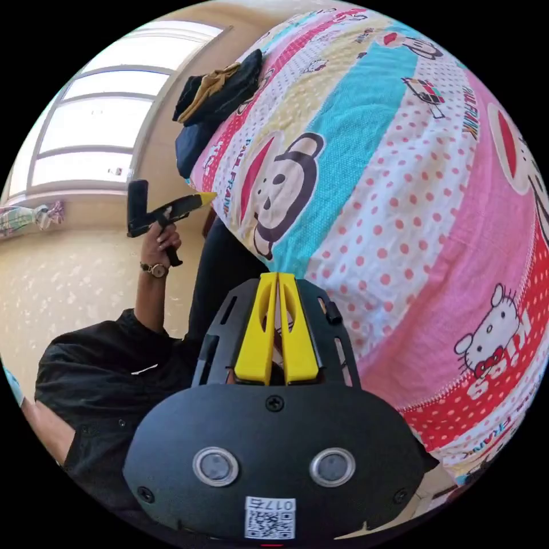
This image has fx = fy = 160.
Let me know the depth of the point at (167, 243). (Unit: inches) 12.4 inches
